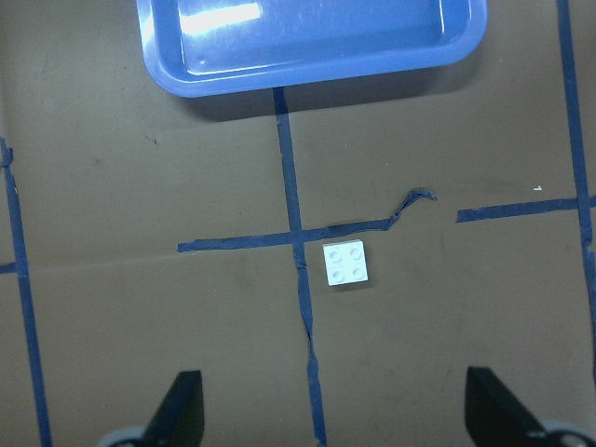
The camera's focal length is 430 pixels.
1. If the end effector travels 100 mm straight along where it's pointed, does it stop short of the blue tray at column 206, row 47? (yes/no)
Yes.
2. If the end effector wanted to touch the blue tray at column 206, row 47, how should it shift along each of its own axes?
Left by 9.2 cm, up by 18.7 cm, forward by 22.0 cm.
